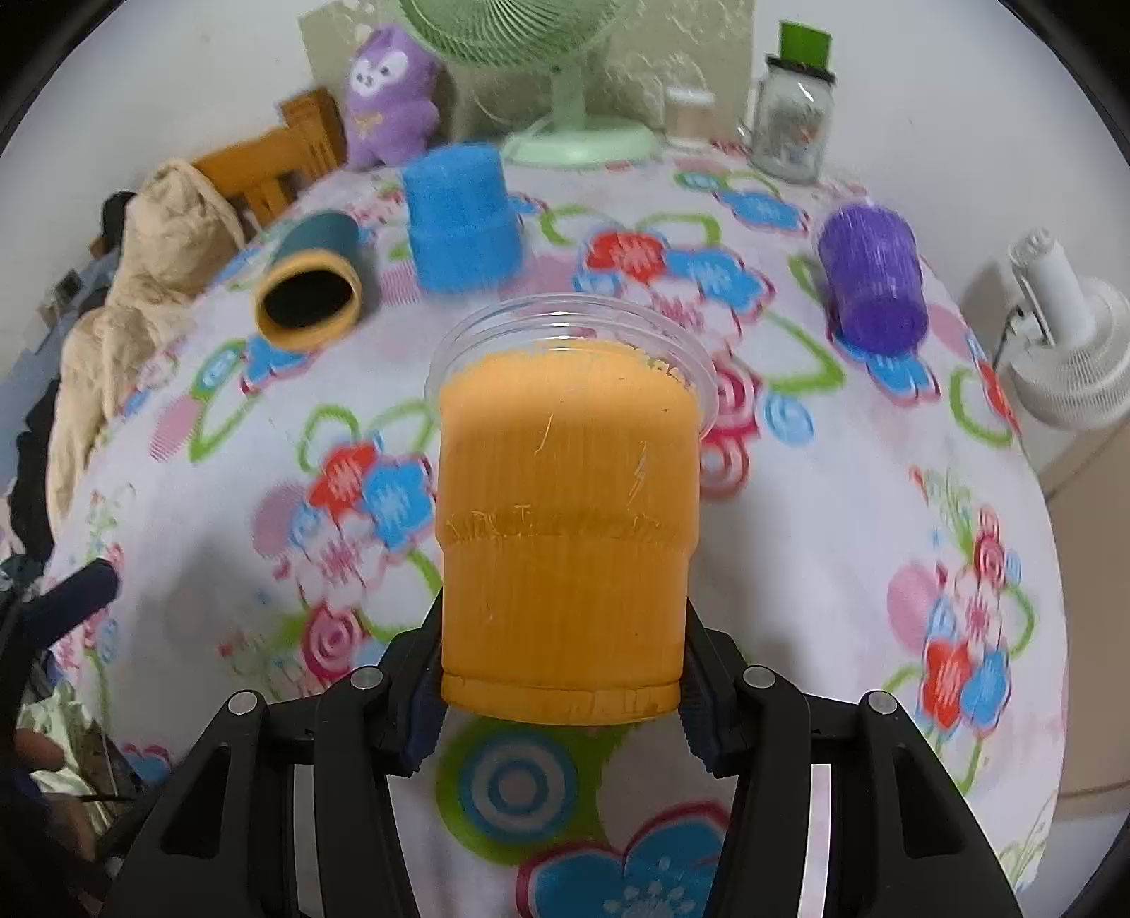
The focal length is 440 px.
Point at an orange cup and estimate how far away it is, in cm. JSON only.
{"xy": [566, 523], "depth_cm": 7.4}
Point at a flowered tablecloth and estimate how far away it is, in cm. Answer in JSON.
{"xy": [883, 495], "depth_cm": 15.1}
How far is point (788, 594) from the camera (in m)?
0.136
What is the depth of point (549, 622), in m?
0.072
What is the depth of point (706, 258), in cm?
23.9
